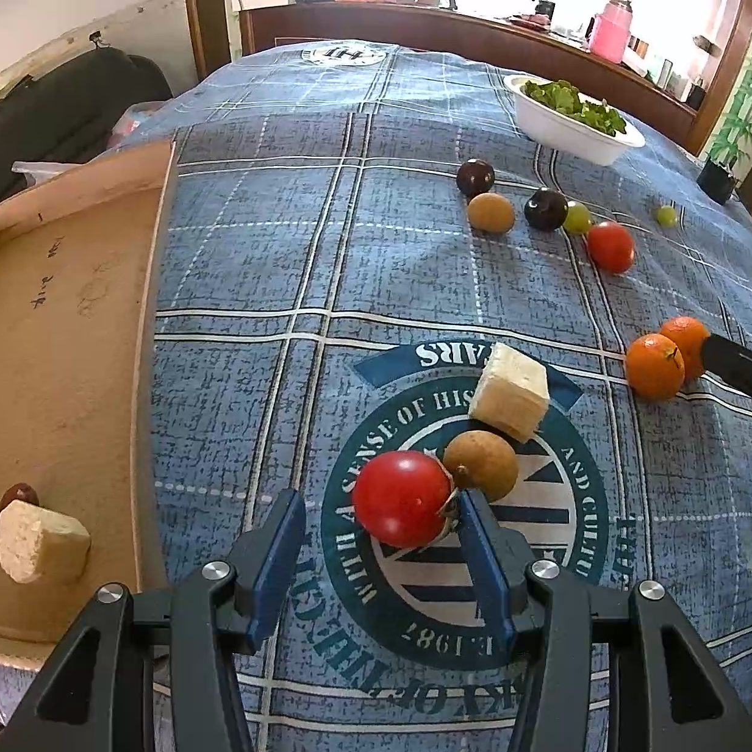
What 3D move in camera directions (left/right, up/down, forward/back) takes the pale chunk at column 512, row 397 to the position of the red tomato at column 399, row 494?
Answer:
Left: 4.2 cm, down: 2.9 cm, back: 1.9 cm
Would a 4.8 cm gap between the fingers be too small for the red tomato at column 399, row 494?
Answer:
Nope
